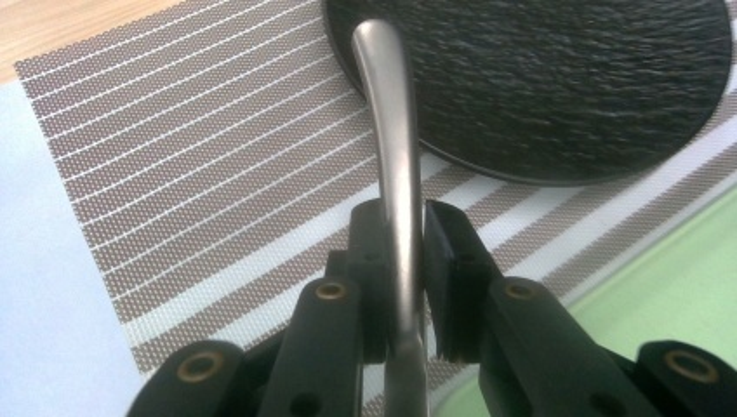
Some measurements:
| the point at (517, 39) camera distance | 19.9 centimeters |
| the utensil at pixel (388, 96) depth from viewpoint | 10.5 centimeters |
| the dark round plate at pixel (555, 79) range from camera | 19.2 centimeters |
